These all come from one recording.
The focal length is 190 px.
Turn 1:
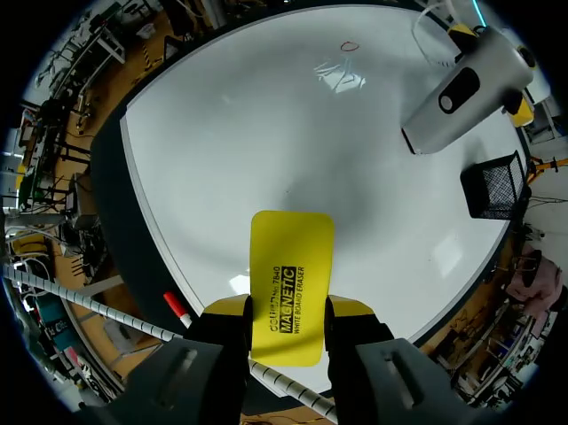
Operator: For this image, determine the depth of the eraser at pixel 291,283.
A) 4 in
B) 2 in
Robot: A) 4 in
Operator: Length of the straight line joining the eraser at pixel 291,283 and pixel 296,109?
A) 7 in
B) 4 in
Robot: A) 7 in
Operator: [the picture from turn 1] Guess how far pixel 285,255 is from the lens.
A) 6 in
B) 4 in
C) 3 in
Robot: B) 4 in
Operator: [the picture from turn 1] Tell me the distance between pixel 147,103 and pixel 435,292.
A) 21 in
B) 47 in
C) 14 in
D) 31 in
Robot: A) 21 in
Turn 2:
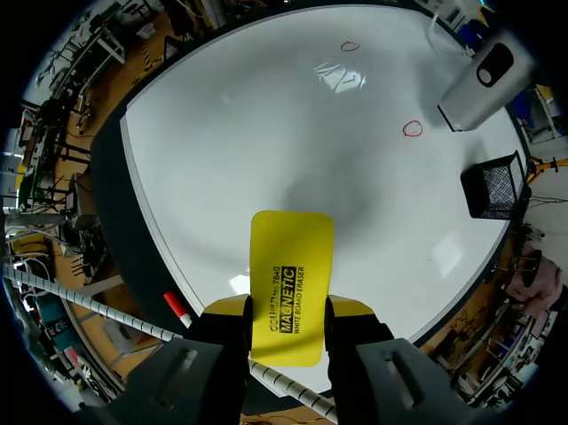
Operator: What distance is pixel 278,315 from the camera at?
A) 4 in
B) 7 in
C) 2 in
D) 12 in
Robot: A) 4 in
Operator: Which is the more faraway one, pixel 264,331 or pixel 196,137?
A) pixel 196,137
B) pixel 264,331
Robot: A) pixel 196,137
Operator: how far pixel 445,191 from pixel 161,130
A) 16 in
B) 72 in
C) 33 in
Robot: A) 16 in
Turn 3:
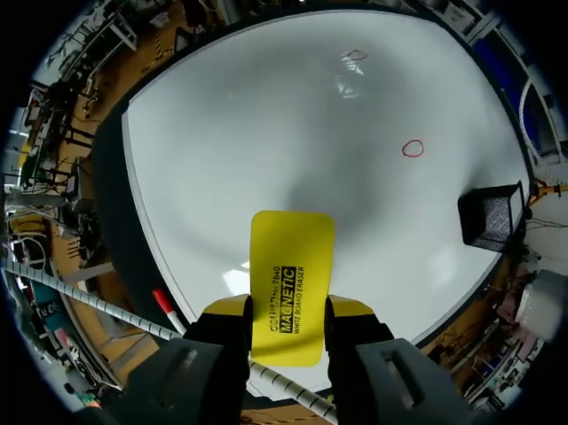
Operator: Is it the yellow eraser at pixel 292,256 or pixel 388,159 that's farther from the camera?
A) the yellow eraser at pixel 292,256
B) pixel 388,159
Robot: B) pixel 388,159
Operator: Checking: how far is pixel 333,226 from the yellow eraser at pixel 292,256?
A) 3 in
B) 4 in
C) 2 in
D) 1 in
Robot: D) 1 in
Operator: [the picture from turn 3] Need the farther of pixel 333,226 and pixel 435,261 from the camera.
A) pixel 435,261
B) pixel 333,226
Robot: A) pixel 435,261
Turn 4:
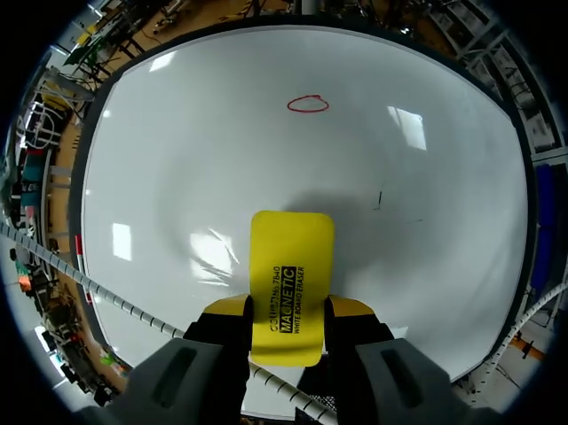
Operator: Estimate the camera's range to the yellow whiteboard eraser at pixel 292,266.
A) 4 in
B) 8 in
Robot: A) 4 in
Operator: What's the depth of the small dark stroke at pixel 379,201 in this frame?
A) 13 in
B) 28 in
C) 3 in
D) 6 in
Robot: D) 6 in
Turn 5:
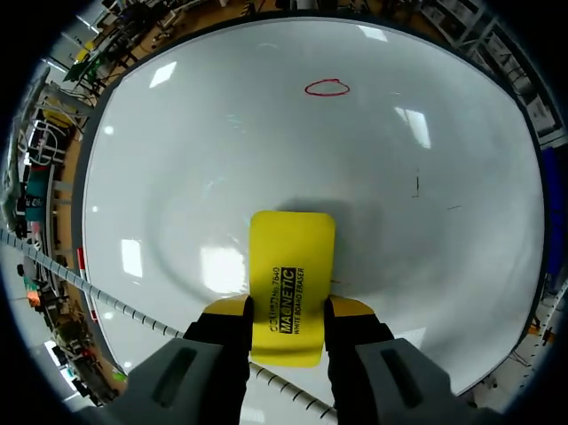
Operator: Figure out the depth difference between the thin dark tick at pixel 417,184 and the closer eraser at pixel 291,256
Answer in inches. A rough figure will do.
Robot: 1 in
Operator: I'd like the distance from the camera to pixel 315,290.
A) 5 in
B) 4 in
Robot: B) 4 in
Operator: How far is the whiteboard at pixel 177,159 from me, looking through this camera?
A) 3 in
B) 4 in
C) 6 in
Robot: C) 6 in
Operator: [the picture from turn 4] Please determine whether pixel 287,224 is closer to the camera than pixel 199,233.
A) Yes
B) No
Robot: A) Yes
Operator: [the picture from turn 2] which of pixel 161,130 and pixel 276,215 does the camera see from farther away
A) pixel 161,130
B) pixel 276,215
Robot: A) pixel 161,130
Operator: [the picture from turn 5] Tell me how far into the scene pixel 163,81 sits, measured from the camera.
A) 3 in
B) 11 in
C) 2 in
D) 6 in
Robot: D) 6 in
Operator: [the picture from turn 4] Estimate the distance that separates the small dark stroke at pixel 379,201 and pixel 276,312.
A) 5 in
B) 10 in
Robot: A) 5 in
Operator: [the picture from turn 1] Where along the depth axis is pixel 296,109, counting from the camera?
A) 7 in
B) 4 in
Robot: A) 7 in
